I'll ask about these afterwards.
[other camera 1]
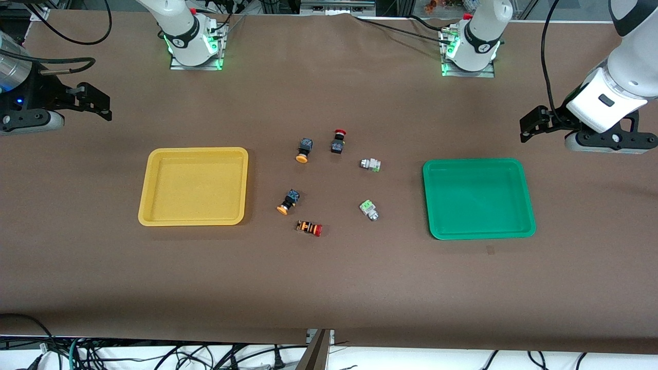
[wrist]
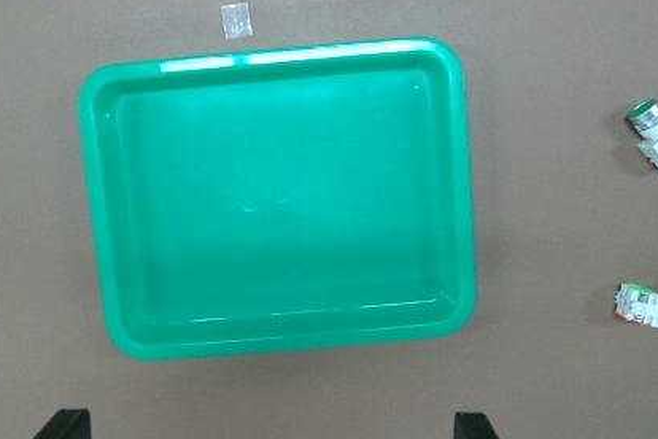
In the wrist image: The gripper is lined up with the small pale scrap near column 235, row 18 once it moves 59 mm left and 183 mm up.
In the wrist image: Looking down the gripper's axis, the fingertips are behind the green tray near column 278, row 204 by 411 mm.
